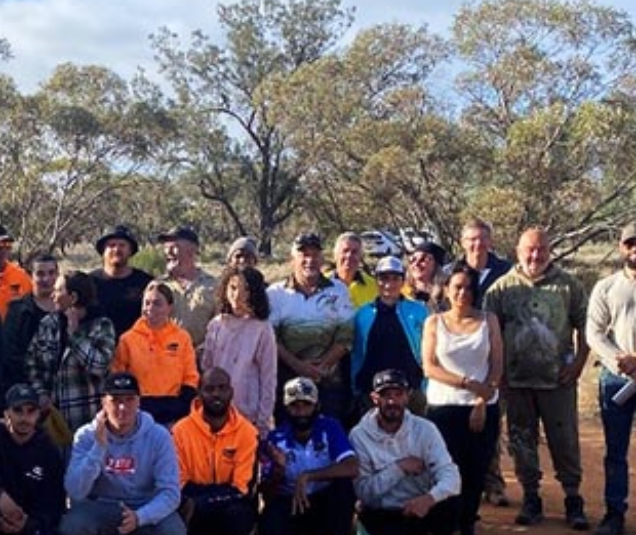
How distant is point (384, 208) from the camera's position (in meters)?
21.2

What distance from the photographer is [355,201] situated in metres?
22.9

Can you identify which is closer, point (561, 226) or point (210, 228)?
point (561, 226)

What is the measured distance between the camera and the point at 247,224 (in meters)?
35.5

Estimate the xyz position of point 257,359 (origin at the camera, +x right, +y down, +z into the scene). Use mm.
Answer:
(-357, 541, 6006)

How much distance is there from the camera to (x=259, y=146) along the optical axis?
104ft

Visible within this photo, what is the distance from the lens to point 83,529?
17.4ft

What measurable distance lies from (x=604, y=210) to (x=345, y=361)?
12548mm

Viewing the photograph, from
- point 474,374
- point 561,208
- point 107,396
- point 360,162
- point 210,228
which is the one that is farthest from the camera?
point 210,228

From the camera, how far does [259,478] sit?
19.3ft

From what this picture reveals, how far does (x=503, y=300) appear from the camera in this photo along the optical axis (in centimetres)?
698

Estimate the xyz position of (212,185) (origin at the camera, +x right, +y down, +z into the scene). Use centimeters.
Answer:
(-342, -265, 3306)

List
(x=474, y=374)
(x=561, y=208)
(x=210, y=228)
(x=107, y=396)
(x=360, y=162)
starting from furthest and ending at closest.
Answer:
(x=210, y=228), (x=360, y=162), (x=561, y=208), (x=474, y=374), (x=107, y=396)

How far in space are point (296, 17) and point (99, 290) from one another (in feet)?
89.8

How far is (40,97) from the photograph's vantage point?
3000cm

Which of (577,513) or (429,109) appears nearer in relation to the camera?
(577,513)

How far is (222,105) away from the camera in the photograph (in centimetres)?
3261

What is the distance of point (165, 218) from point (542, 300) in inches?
1414

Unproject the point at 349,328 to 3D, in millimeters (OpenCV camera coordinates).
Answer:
(190, 385, 6477)

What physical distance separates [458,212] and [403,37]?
530cm

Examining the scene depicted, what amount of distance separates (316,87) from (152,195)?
16029 millimetres

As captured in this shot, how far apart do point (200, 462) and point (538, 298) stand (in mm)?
2595

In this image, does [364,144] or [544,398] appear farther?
[364,144]
